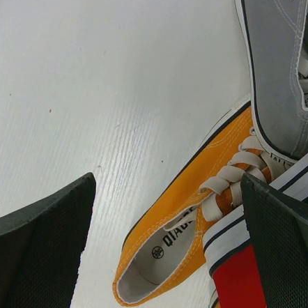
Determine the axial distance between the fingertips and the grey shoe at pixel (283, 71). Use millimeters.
69

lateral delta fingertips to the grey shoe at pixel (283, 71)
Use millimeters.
77 right

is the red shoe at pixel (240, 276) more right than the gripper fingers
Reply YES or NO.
YES.

